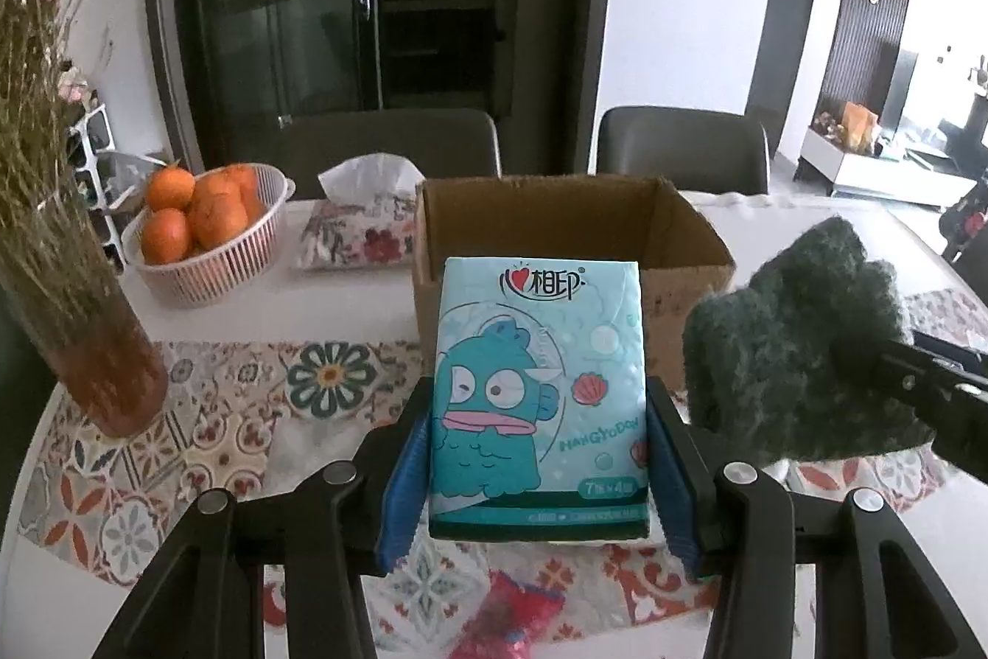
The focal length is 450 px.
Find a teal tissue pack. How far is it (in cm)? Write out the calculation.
Pixel: (537, 432)
Edge pixels: (433, 398), (645, 398)
Size in pixels = 645 - 433 = 212 px
Physical size ~ 5.0 cm
Depth = focal length * physical size / size in pixels = 450 * 5.0 / 212 = 10.6 cm
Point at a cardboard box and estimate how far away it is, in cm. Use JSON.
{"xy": [594, 219], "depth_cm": 43.6}
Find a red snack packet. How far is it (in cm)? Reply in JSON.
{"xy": [513, 615], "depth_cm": 22.7}
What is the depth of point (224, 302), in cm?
45.5
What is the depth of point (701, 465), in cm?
8.0
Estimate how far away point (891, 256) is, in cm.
64.1
